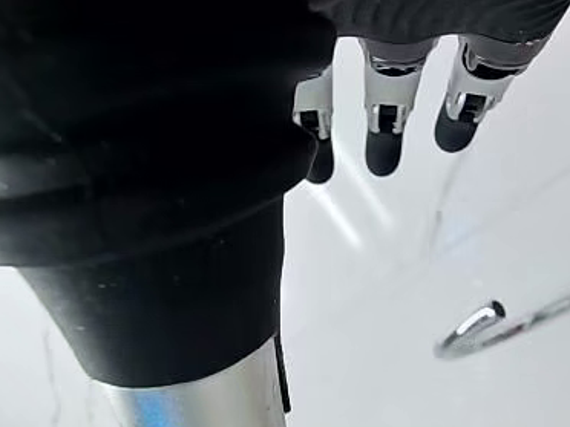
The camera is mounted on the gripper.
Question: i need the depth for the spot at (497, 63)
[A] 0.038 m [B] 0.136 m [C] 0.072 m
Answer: B

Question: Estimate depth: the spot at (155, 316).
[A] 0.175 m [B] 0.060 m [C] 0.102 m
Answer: B

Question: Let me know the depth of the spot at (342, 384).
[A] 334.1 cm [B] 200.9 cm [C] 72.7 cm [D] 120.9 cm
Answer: C

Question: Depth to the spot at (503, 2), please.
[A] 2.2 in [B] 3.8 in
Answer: B

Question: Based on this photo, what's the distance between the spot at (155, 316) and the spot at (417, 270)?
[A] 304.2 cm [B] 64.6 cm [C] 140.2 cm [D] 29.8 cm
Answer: B

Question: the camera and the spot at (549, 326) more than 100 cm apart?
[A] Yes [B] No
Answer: B

